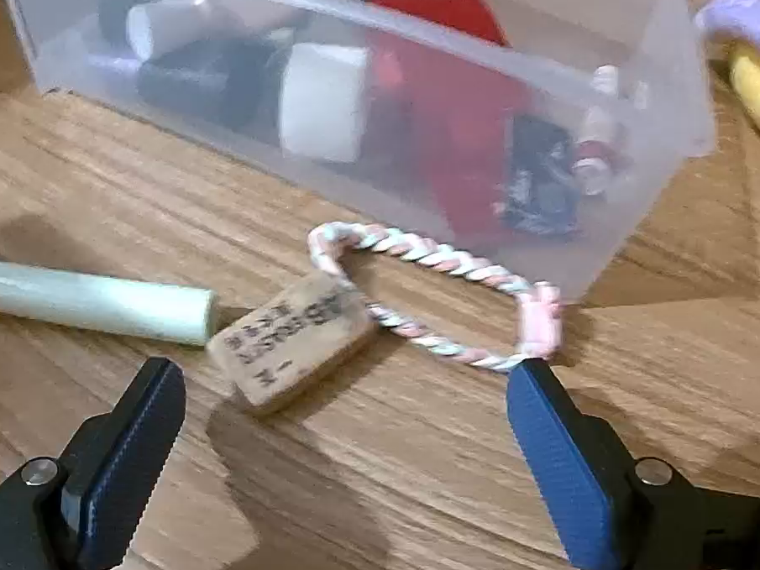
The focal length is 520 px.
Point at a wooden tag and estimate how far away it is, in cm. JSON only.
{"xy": [311, 323], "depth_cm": 13.4}
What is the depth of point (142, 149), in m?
0.191
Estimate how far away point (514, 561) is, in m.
0.103
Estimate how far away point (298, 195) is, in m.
0.178
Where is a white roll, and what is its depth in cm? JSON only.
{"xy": [163, 312], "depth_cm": 13.1}
